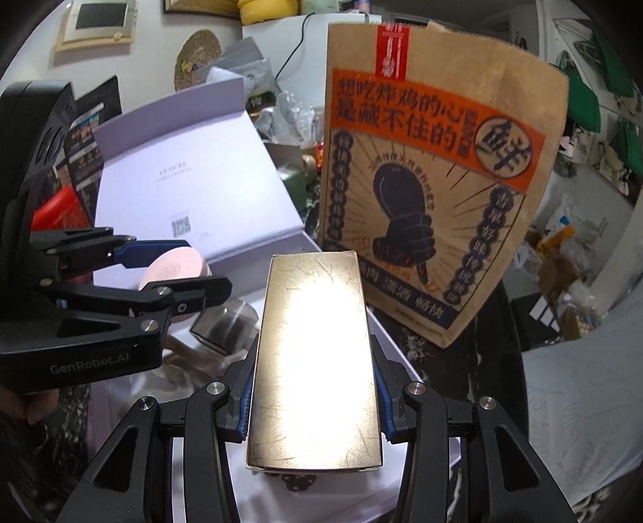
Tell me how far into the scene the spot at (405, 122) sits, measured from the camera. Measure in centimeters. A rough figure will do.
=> Looks like 12cm.
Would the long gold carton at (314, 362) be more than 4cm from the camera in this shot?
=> Yep.
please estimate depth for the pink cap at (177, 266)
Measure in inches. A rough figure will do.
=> The depth is 5in.
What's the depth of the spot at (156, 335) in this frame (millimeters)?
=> 73mm.
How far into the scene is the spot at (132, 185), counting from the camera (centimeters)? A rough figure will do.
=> Close to 22cm.
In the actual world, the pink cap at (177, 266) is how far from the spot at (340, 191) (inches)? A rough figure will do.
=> It comes to 5in.
